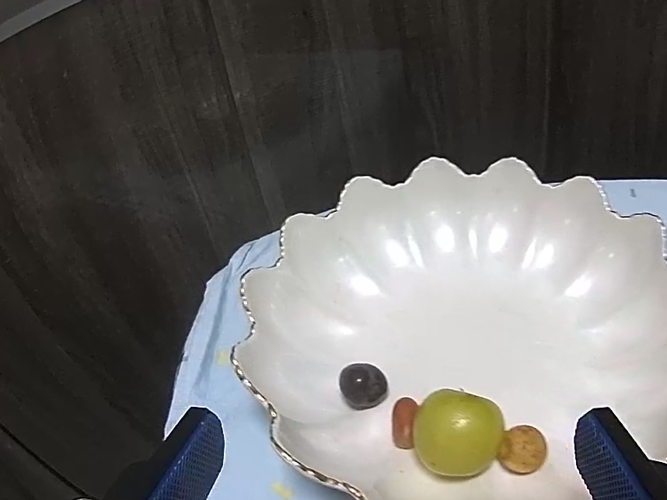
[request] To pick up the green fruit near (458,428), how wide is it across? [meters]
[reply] 0.045 m
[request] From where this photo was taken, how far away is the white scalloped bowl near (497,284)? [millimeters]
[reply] 354 mm
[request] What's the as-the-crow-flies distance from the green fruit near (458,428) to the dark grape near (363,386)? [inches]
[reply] 2.7 in
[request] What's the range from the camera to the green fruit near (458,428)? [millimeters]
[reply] 225 mm
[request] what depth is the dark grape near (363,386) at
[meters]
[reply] 0.272 m
